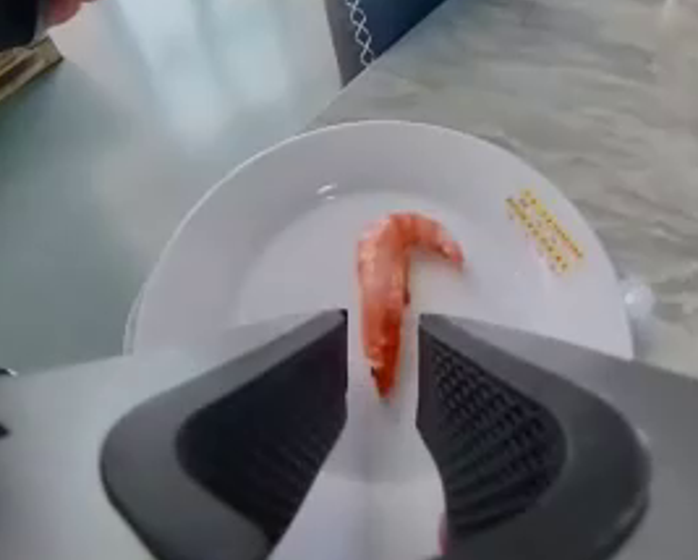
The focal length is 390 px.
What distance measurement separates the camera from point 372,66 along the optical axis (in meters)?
0.18

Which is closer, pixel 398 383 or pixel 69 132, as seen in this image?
pixel 398 383

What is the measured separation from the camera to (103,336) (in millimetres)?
994

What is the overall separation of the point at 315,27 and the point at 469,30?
1530mm

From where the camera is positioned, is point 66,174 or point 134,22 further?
point 134,22

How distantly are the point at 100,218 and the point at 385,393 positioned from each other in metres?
1.27

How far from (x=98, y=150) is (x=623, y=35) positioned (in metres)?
1.53

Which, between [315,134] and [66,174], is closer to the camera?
[315,134]

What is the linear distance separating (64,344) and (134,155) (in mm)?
627

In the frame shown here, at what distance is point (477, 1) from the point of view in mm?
196

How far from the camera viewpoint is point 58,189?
1.18 metres

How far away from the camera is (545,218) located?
130 mm

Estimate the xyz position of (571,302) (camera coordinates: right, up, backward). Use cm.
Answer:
(7.1, -1.1, -12.1)

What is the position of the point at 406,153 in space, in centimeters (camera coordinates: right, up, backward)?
(2.2, 4.8, -14.6)

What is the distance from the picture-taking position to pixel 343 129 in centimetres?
14.9

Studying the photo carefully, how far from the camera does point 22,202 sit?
116.8 cm

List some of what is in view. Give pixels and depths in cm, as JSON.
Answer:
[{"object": "round white plate", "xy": [239, 286], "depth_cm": 14.5}, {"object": "small orange shrimp", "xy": [390, 276], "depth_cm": 13.0}]

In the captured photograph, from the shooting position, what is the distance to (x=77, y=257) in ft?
3.55
